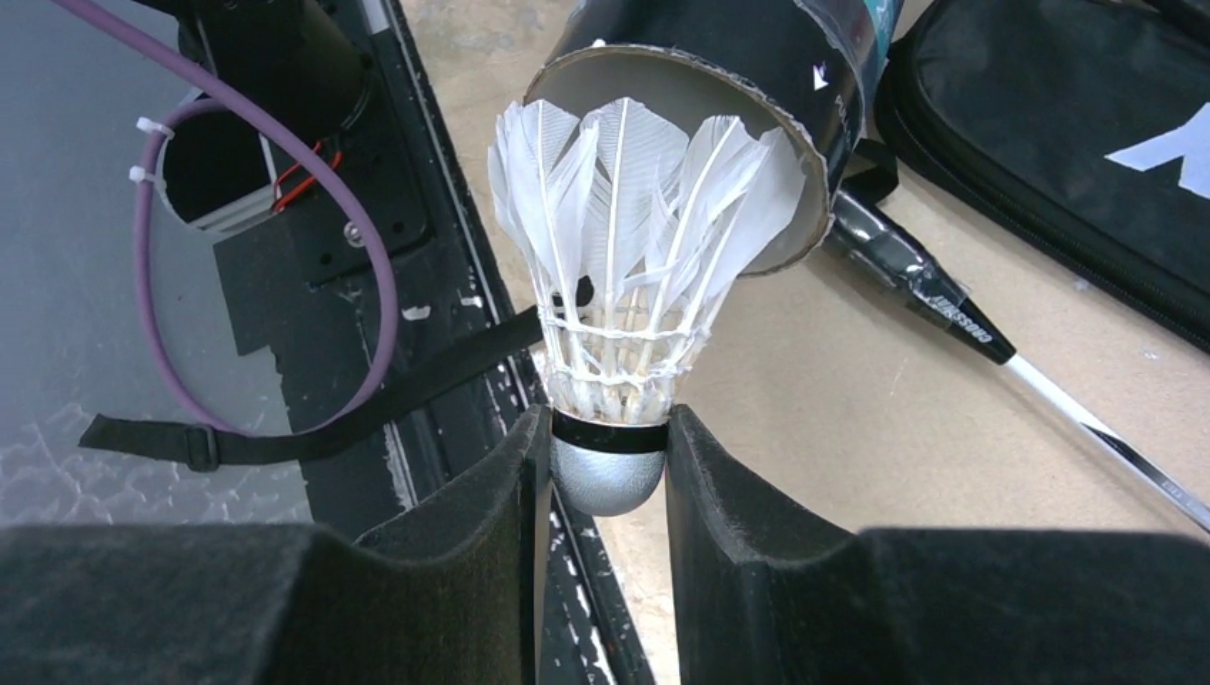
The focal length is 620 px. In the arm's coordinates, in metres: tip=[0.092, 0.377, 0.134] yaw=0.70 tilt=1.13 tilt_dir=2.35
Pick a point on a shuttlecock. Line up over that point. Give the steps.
Shuttlecock: at (641, 207)
Spot straight below the gripper: (609, 415)
Gap right in the image ≈ 0.014 m
Gap up in the image ≈ 0.032 m
Image right, in the arm's axes = (cos(yaw), sin(yaw)) = (cos(0.70), sin(0.70)) = (0.765, 0.644)
Image up, in the arm's axes = (-sin(yaw), cos(yaw)) = (-0.644, 0.765)
Move = gap right * image right + gap up * image up = 0.014 * (0.765, 0.644) + 0.032 * (-0.644, 0.765) = (-0.010, 0.033) m
Target = tip + move = (0.092, 0.377) + (-0.010, 0.033) = (0.082, 0.410) m
Length of the move = sqrt((-0.010)^2 + 0.033^2) = 0.034 m
Lined up before the move (within 0.02 m)? 0.034 >= 0.02, so no
